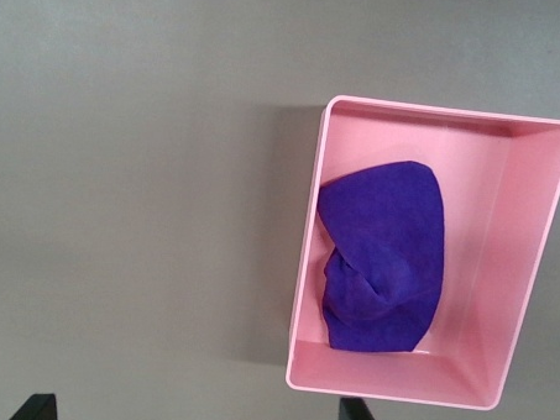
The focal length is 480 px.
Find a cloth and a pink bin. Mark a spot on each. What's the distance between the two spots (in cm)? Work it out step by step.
Cloth: at (387, 256), depth: about 55.5 cm
Pink bin: at (305, 243), depth: about 52.0 cm
Difference in the image plane: about 10.1 cm
Depth difference = 55.5 - 52.0 = 3.5 cm
Distance = sqrt(difference in the image plane^2 + depth difference^2) = sqrt(10.1^2 + 3.5^2) = 10.7 cm
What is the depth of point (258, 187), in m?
0.580
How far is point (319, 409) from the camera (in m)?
0.660
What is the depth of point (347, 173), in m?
0.570
